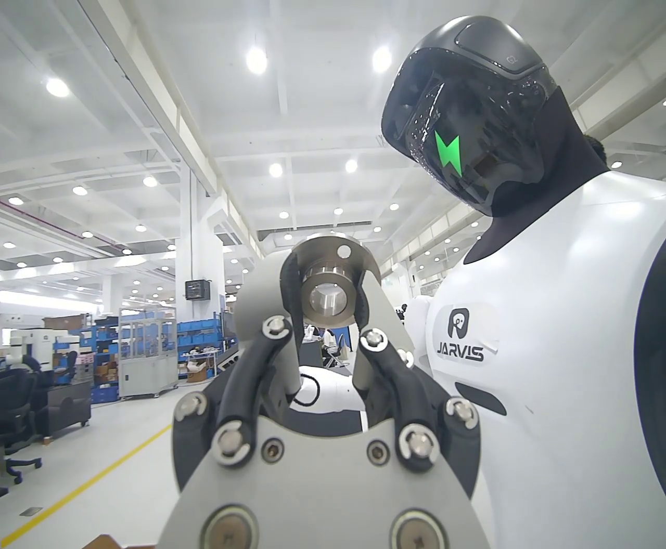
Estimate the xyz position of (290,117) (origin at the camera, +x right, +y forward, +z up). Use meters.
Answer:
(-0.664, 4.657, 3.074)

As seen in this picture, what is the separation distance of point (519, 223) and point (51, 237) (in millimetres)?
10062

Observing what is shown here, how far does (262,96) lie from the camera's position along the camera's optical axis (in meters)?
4.238

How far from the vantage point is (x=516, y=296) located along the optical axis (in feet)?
0.673

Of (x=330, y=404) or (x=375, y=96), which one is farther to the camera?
(x=375, y=96)

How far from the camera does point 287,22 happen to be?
3.285 meters

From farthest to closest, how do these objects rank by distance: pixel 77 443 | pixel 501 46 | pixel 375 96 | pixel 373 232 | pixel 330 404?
pixel 373 232 → pixel 375 96 → pixel 77 443 → pixel 330 404 → pixel 501 46

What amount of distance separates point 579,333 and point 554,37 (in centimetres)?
695.2

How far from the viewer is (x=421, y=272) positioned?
915.5cm

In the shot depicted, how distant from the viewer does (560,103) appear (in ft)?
0.795

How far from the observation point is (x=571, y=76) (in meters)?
4.396

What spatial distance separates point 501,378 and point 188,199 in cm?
686.0

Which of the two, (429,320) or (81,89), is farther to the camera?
(81,89)

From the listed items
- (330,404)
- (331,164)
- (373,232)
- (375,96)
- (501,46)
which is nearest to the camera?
(501,46)

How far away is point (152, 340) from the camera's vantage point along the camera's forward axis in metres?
5.458

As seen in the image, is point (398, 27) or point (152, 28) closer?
point (152, 28)

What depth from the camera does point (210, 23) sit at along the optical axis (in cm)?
316.5

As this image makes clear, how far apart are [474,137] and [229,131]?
222.96 inches

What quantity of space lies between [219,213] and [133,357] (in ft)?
12.427

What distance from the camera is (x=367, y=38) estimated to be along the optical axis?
3.548 m

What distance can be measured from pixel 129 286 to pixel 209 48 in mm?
7079

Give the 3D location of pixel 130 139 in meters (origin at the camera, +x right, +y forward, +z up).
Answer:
(-3.786, 4.614, 2.711)

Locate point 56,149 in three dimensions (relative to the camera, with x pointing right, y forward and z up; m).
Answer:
(-5.362, 4.509, 2.583)
